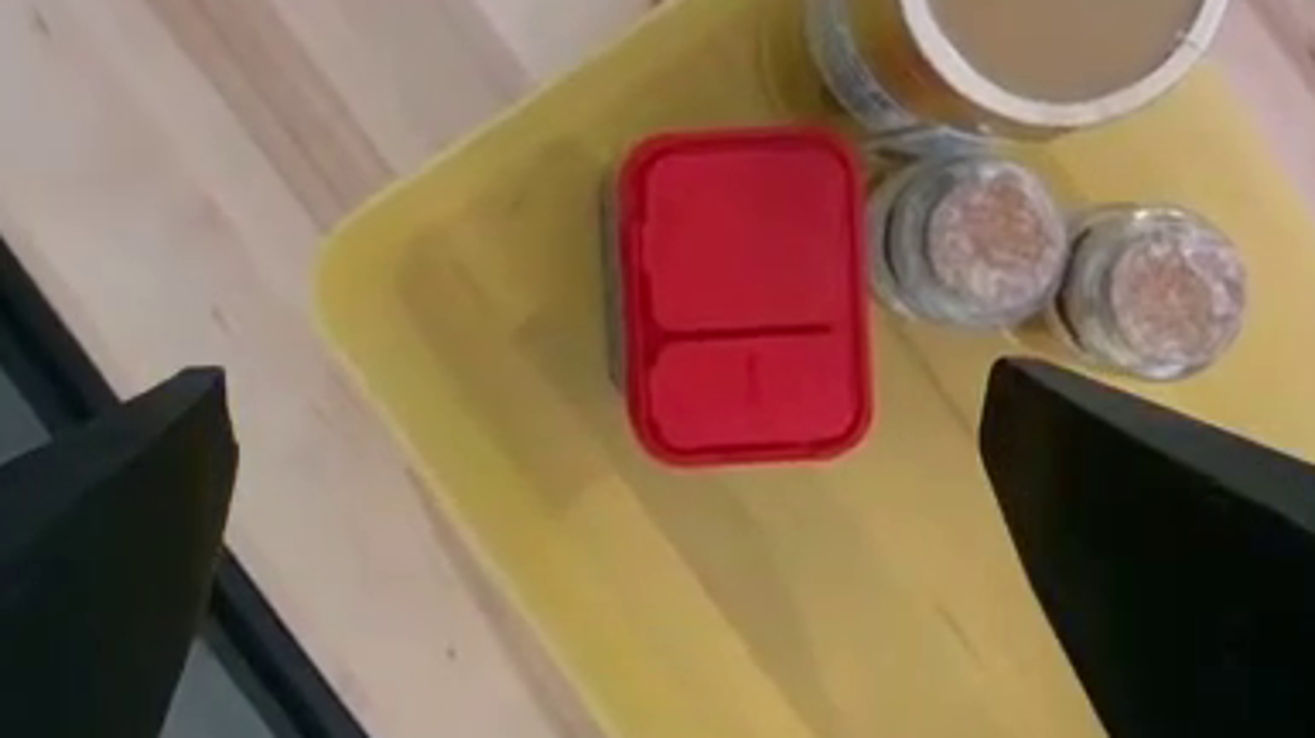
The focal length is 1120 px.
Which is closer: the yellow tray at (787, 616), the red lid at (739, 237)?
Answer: red lid
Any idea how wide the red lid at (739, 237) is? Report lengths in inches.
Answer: 1.9
